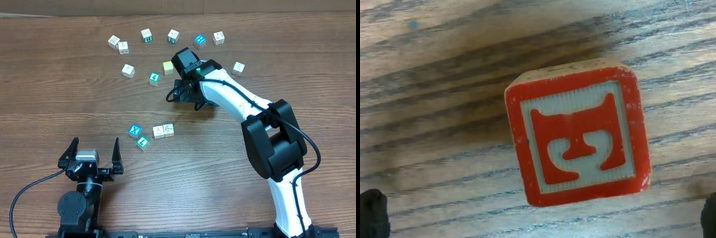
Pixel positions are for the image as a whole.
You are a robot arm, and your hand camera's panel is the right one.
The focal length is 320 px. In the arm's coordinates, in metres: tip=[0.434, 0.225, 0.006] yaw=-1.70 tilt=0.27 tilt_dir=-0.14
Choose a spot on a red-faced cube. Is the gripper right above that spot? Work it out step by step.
Red-faced cube: at (577, 135)
Going straight down, the gripper lands at: (551, 190)
Error right in the picture ≈ 0.006 m
Error up in the picture ≈ 0.028 m
Picture right, in the arm's axes = (cos(yaw), sin(yaw)) = (cos(-1.70), sin(-1.70)) = (-0.129, -0.992)
Picture up, in the arm's axes = (-sin(yaw), cos(yaw)) = (0.992, -0.129)
Move = error right * picture right + error up * picture up = 0.006 * (-0.129, -0.992) + 0.028 * (0.992, -0.129) = (0.027, -0.010) m
New position = tip + move = (0.434, 0.225) + (0.027, -0.010) = (0.461, 0.215) m
Distance to move = sqrt(0.027^2 + (-0.010)^2) = 0.029 m
Lined up (within 0.02 m)? 0.029 >= 0.02, so no
